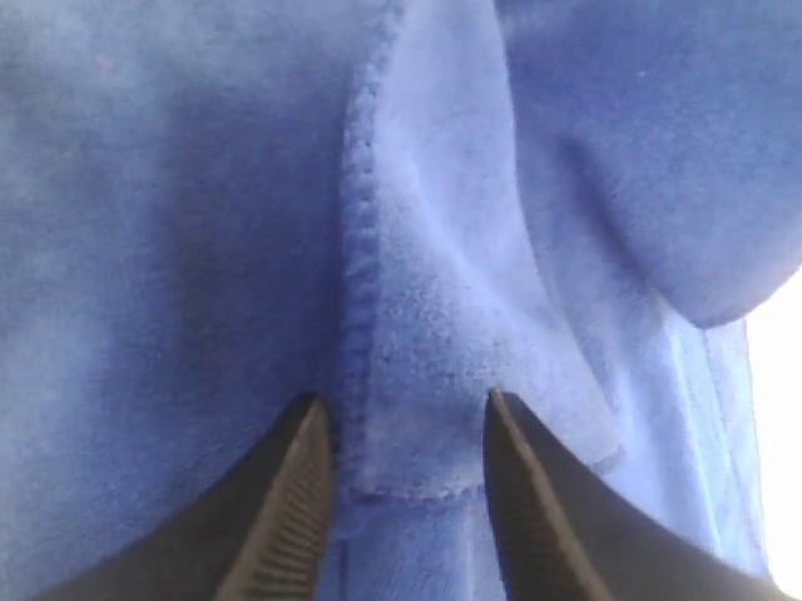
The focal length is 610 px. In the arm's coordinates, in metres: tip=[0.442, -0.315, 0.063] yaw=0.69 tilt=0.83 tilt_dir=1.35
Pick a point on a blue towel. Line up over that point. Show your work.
Blue towel: at (539, 200)
Going straight down, the gripper lands at: (399, 435)
Gap right in the image ~ 0.072 m
Gap up in the image ~ 0.062 m
Image right, in the arm's axes = (cos(yaw), sin(yaw)) = (cos(0.69), sin(0.69)) = (0.771, 0.637)
Image up, in the arm's axes = (-sin(yaw), cos(yaw)) = (-0.637, 0.771)
Move = gap right * image right + gap up * image up = 0.072 * (0.771, 0.637) + 0.062 * (-0.637, 0.771) = (0.016, 0.094) m
Target = tip + move = (0.442, -0.315) + (0.016, 0.094) = (0.458, -0.221) m
Length of the move = sqrt(0.016**2 + 0.094**2) = 0.095 m
Lined up before the move (within 0.02 m)? 0.095 >= 0.02, so no
